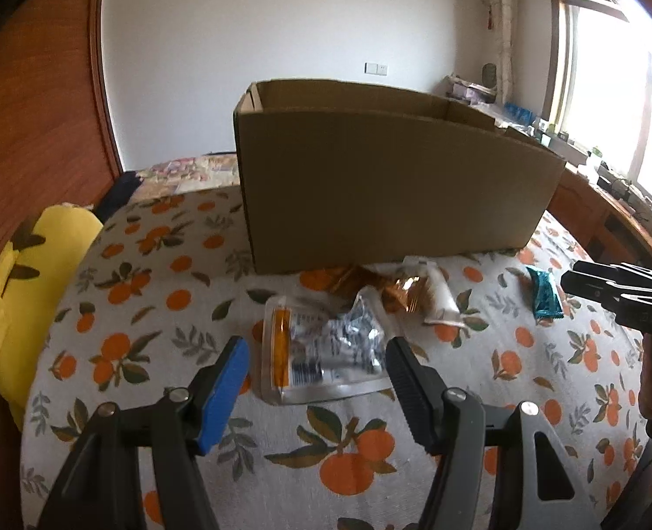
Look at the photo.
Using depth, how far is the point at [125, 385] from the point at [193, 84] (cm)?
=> Straight line: 191.2 cm.
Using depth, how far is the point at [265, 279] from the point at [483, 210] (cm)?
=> Straight line: 18.8 cm.
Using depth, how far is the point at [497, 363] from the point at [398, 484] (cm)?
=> Straight line: 10.8 cm.
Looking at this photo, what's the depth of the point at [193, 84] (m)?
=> Somewhere near 1.326 m.
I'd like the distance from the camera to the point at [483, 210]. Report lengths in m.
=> It's roughly 0.196 m from the lens.
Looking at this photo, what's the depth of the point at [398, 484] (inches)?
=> 3.9 in.
